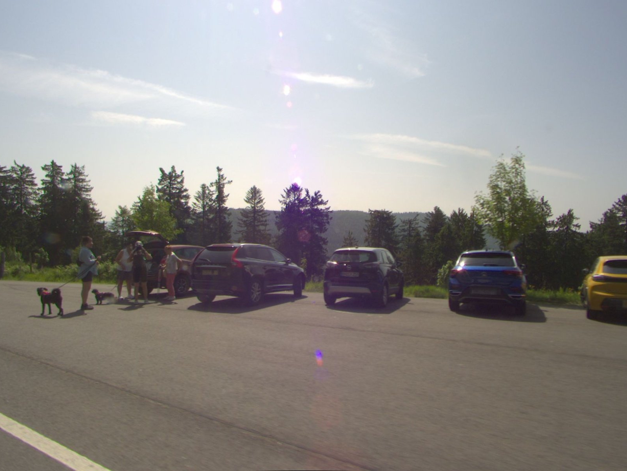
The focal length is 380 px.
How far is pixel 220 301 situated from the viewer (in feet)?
36.8

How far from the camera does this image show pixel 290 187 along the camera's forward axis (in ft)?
259

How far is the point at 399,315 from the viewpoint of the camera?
9.18 metres

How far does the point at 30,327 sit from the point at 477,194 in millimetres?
14101

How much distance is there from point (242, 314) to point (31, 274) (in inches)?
746

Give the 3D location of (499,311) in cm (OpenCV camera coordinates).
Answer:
(488, 192, 1020)

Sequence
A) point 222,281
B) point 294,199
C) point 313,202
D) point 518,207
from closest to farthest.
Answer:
point 222,281 → point 518,207 → point 313,202 → point 294,199

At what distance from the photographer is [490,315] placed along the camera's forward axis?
9.40 metres

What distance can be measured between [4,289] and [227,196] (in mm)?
64683

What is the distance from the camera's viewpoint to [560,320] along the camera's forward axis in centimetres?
884

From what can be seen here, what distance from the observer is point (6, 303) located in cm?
1011

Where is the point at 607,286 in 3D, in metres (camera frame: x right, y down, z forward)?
(6.42, 1.08, 8.57)

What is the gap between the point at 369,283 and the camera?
996cm

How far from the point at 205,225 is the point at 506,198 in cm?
6862

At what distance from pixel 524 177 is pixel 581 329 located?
24.3 ft

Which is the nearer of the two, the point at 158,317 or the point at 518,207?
the point at 158,317

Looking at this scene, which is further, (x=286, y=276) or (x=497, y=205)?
(x=497, y=205)

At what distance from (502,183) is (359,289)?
776 cm

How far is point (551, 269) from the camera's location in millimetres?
74729

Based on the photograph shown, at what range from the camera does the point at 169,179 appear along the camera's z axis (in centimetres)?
7940

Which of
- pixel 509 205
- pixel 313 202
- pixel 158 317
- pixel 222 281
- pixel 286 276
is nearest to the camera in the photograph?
pixel 158 317

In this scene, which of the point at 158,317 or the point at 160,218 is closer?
the point at 158,317

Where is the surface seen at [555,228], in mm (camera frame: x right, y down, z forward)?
(46989, -1284, 76267)
